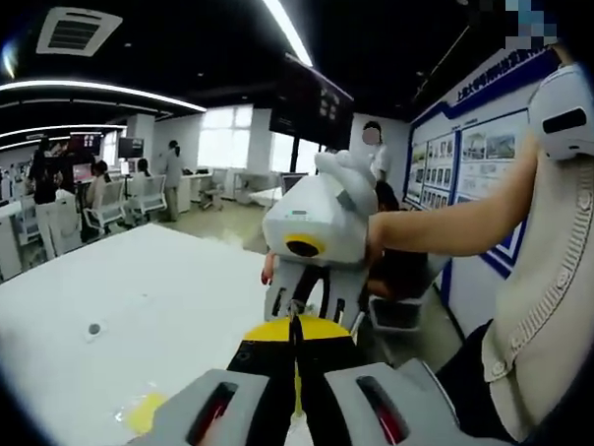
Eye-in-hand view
the point at (x=263, y=41) depth: 6.7 feet
lens-to-point at (x=201, y=283) distance: 2.0 feet
the point at (x=439, y=171) depth value: 7.7 feet
